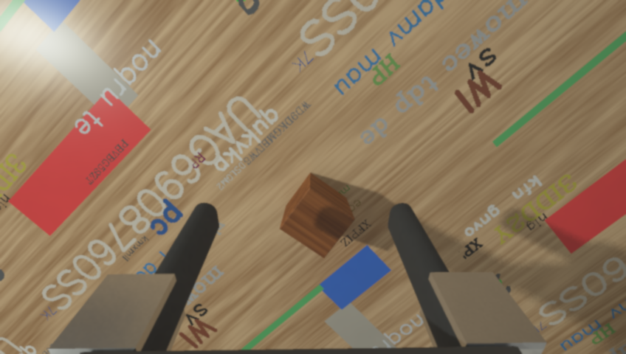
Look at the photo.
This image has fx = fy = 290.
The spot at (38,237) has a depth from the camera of 24 cm.
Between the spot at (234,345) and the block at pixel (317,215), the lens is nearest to the block at pixel (317,215).
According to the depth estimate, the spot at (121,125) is 22 cm from the camera.
